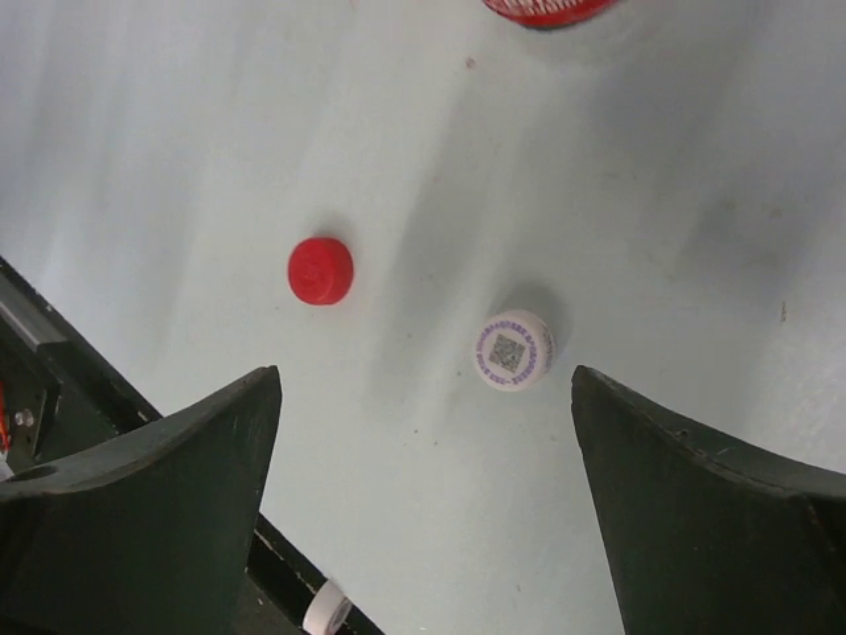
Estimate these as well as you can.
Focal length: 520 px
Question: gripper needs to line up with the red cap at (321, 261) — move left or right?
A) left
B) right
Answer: A

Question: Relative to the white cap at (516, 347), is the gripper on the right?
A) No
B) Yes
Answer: A

